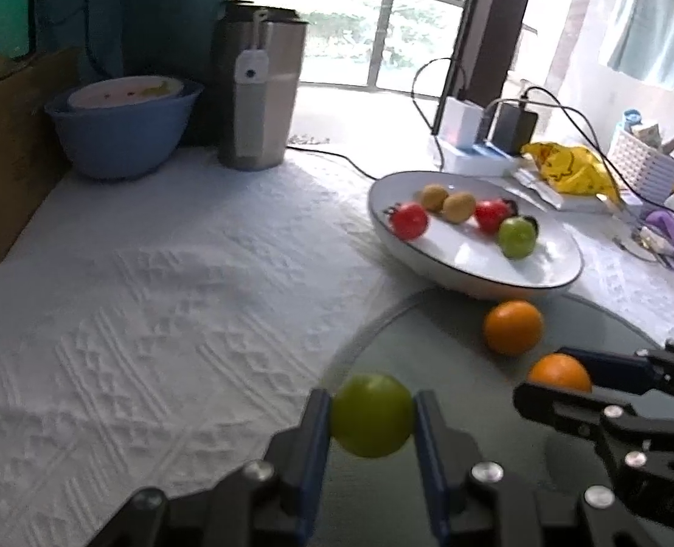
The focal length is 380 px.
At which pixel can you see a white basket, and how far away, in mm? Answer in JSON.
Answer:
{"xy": [646, 160], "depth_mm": 378}

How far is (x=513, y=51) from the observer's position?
0.44 m

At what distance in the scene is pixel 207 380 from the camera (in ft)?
0.56

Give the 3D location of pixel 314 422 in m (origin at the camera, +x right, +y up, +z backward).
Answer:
(-0.007, -0.041, -0.098)

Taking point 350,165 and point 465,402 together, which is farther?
point 350,165

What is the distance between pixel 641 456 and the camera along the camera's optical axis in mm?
74

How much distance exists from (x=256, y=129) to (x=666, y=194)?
58.7 cm

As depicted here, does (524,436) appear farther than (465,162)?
No

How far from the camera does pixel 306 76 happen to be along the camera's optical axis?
171.3 centimetres

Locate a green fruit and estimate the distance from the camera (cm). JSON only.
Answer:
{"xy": [372, 416], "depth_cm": 10.6}

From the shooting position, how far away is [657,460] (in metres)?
0.07

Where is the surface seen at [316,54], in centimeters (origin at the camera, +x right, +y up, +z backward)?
(-12.7, 111.4, -165.4)

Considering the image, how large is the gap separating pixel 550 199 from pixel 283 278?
1.091ft

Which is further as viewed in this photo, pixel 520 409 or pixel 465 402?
pixel 465 402

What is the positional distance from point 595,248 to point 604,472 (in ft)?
0.90

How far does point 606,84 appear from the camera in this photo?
1580 mm

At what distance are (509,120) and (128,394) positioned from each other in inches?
19.67

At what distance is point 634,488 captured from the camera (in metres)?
0.07

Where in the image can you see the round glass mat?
(473, 408)

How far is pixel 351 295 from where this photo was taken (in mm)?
232
